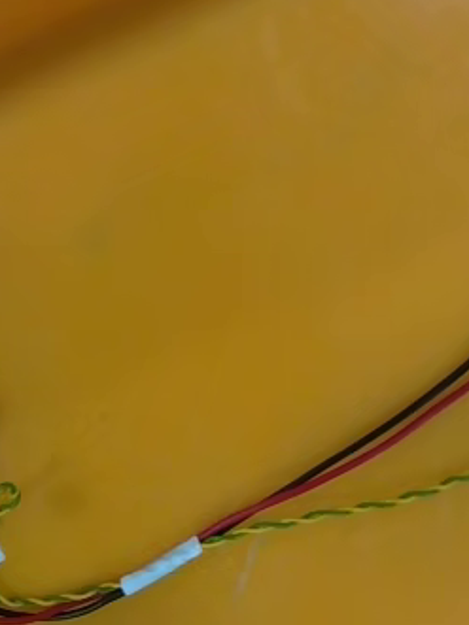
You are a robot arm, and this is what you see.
(1) From this vantage point, how far off is the spot at column 269, row 325 (mm)? Just the number.
Solution: 177
(2) Depth reading at the spot at column 309, row 299 (mm)? Just the number.
Solution: 176
(3) Quick one: depth of the spot at column 167, row 146 (mm)? Just the number.
Solution: 165
(4) What distance is there between the spot at column 269, row 325 and the spot at column 411, row 252 (mm)? Just the number.
Solution: 37
(5) Camera-to-spot at column 411, row 252 range (mm)? Just the number.
Solution: 175
(6) What distance is the spot at column 8, row 412 from the camera at (mm)? Just the number.
Solution: 178
(7) Tell me how far into the scene the spot at column 76, row 452 sits, measured from the camera. (Unit: mm) Just the number.
Solution: 182
